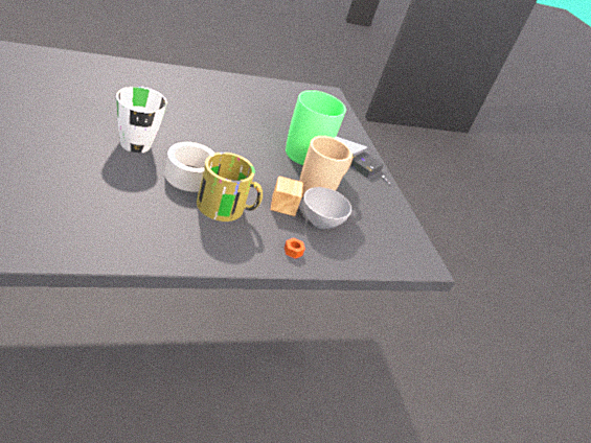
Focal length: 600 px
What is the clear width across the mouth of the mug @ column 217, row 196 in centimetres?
8.1
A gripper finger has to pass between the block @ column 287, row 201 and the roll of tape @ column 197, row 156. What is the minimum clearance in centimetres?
12.1
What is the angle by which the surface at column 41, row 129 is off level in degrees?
0
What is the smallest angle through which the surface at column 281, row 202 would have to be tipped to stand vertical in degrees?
0
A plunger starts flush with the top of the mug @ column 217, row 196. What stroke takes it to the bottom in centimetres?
8.8
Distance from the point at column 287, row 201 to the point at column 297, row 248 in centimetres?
10.6
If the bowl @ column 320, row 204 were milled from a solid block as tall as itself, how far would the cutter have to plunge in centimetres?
4.7
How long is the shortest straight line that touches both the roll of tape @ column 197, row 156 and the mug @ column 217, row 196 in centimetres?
0.6
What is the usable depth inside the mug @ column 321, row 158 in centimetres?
11.0
